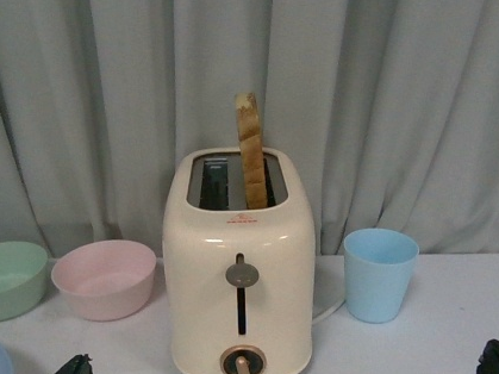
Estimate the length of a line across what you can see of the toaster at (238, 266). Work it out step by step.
Real span ≈ 12.0 cm
Opposite edges: (164, 266), (313, 266)
Span in the image = 313 - 164 = 149 px
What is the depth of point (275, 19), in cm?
44.5
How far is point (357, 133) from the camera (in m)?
0.528
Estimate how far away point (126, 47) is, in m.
0.460
